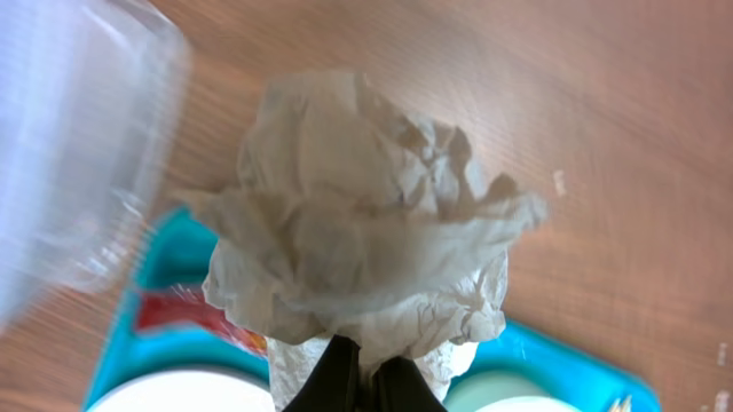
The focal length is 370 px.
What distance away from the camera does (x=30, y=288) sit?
0.26 metres

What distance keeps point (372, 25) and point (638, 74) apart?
17.8 cm

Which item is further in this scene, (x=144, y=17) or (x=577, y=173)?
(x=577, y=173)

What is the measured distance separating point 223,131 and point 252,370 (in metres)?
0.18

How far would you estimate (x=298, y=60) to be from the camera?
0.763ft

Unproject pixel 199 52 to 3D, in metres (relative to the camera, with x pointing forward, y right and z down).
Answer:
(0.229, -0.105, -0.096)

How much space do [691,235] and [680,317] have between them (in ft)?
0.22

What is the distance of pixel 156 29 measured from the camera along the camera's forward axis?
0.22m

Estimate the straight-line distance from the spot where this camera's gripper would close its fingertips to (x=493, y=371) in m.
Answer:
0.23

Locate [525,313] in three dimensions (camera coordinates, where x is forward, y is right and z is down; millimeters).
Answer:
(280, 118, 80)

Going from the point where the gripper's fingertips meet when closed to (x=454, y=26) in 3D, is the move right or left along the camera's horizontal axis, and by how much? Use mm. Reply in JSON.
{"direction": "right", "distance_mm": 54}

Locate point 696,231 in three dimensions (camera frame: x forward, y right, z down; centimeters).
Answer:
(27.1, 24.1, 1.8)

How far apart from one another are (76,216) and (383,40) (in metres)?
0.23

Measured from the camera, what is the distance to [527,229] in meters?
0.27

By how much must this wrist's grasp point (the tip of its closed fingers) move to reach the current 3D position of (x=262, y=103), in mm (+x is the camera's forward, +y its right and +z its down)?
(140, -66, -99)

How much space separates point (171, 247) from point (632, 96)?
0.33m

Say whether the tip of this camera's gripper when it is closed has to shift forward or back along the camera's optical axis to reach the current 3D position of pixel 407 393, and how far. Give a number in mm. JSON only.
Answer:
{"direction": "back", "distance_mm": 36}

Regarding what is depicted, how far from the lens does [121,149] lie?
239 mm

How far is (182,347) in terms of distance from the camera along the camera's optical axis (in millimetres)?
271

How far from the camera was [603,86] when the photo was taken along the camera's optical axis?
24.4cm

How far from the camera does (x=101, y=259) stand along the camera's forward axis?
10.01 inches

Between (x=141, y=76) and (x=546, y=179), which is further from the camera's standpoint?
(x=546, y=179)

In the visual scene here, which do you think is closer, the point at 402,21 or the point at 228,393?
the point at 402,21

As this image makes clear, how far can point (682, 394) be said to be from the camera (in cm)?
30.3

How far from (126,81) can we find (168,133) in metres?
0.04
